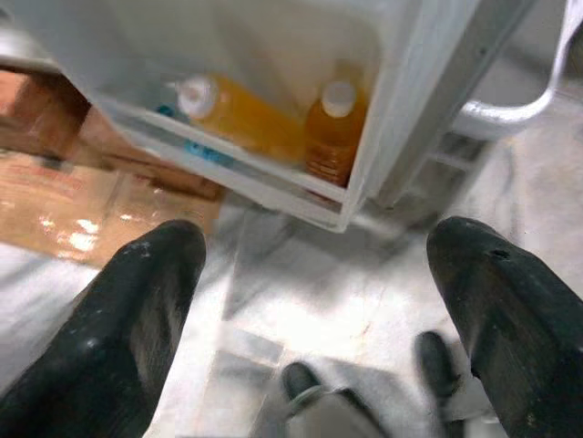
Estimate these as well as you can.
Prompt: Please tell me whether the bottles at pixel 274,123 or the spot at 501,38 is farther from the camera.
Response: The bottles at pixel 274,123

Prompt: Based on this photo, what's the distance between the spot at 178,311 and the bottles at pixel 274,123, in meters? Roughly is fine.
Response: 0.34 m

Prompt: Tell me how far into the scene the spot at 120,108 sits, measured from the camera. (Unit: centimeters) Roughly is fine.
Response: 45 cm

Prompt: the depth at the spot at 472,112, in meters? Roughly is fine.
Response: 0.41 m

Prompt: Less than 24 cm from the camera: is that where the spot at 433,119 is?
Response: No

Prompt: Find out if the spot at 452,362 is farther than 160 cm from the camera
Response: No

